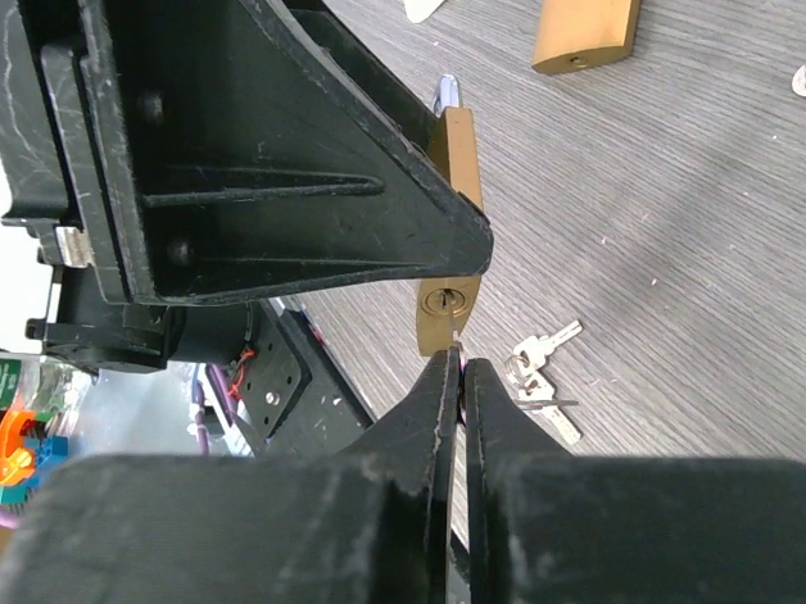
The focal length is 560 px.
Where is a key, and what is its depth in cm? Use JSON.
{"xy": [535, 348], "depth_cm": 29.0}
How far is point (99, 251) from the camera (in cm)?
10.6
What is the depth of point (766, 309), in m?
0.23
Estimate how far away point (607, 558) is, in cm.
3.1
